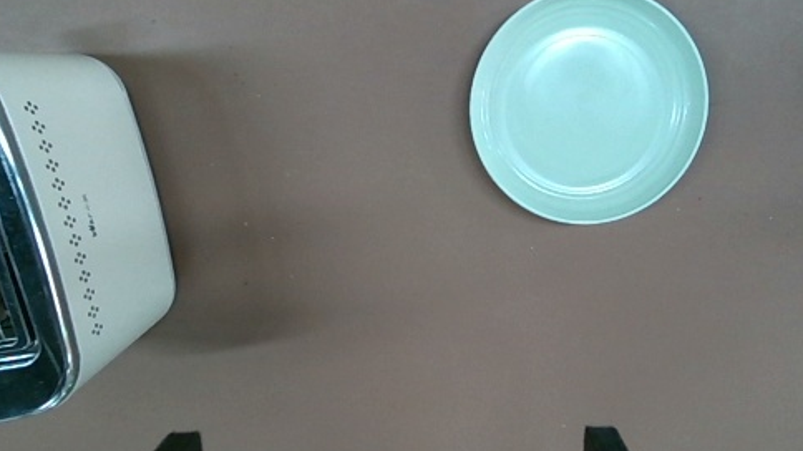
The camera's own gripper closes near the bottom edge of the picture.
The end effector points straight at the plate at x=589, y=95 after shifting 139 millimeters right and 118 millimeters up.
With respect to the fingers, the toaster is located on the left.
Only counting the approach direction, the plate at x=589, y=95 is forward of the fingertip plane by 397 millimeters.
